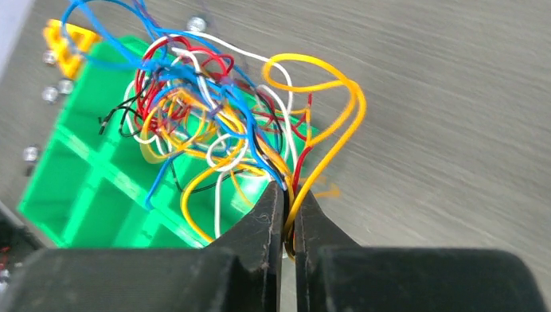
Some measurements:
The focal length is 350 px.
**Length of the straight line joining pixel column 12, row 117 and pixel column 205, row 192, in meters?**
0.515 m

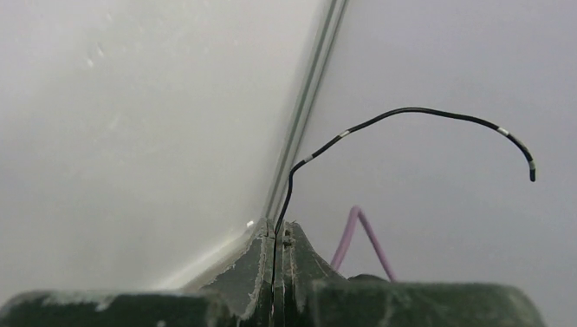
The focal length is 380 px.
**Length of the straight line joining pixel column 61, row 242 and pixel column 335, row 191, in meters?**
0.538 m

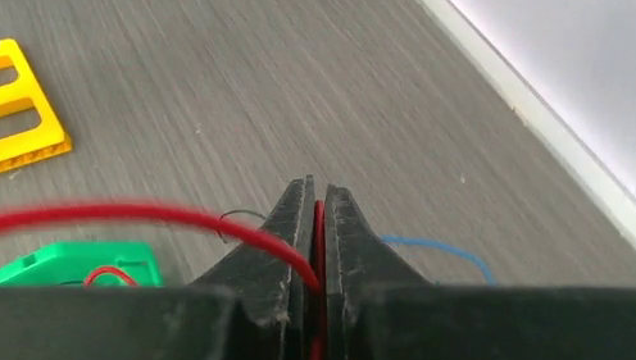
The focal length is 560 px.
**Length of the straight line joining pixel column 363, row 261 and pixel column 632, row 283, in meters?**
0.355 m

